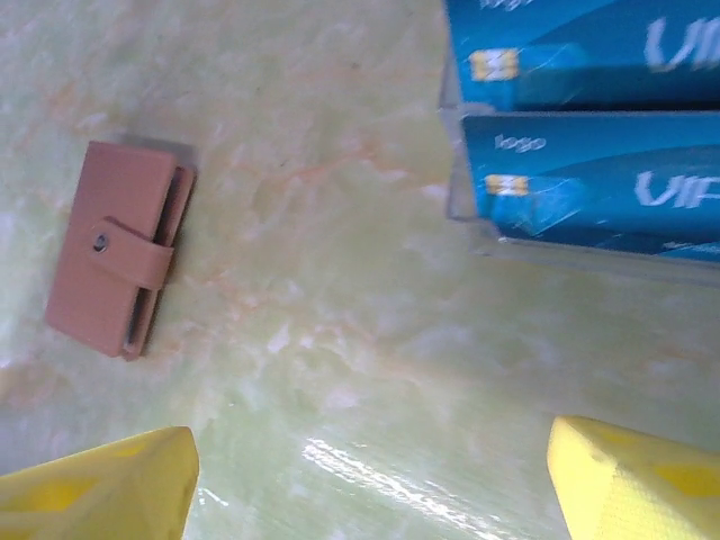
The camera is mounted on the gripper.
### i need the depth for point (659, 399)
Roughly 13.0 centimeters from the viewpoint.

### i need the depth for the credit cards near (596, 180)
Roughly 11.4 centimeters from the viewpoint.

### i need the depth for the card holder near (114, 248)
Roughly 22.1 centimeters from the viewpoint.

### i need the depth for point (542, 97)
Roughly 11.3 centimeters from the viewpoint.

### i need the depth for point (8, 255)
Roughly 30.0 centimeters from the viewpoint.

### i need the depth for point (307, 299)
Roughly 18.8 centimeters from the viewpoint.

